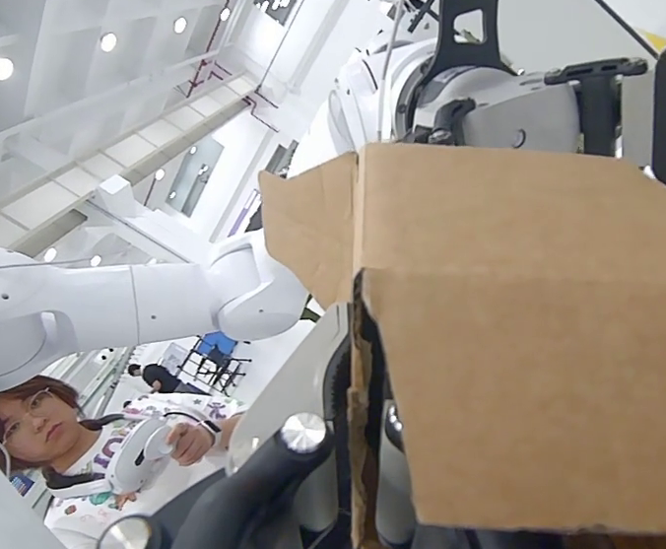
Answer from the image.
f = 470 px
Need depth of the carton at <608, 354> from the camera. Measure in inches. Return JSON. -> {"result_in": 2.7}
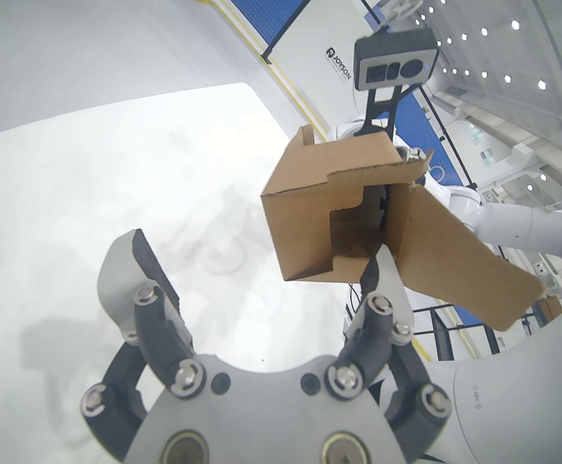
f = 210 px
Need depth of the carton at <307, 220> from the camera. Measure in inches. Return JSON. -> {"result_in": 5.0}
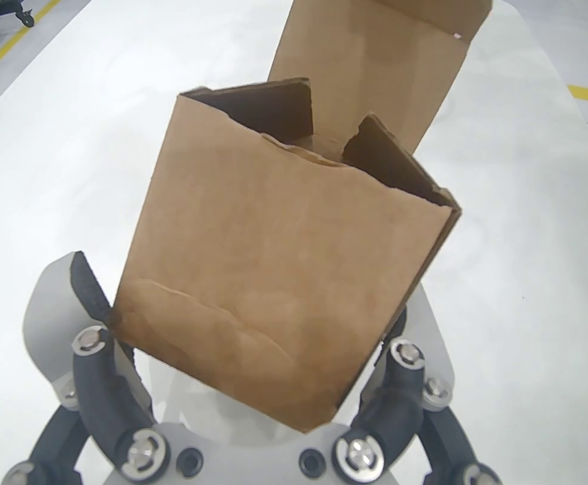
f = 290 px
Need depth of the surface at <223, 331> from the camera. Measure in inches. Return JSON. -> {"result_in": 3.4}
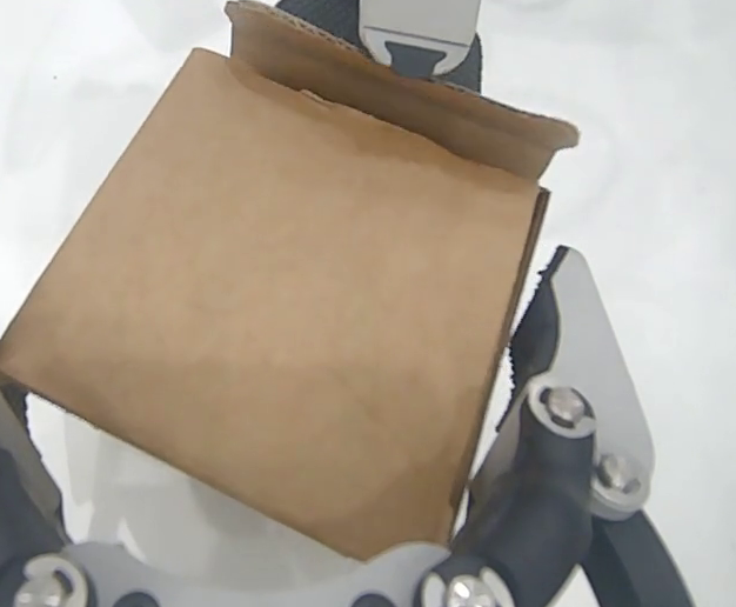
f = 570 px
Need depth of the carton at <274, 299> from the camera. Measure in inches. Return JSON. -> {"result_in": 3.9}
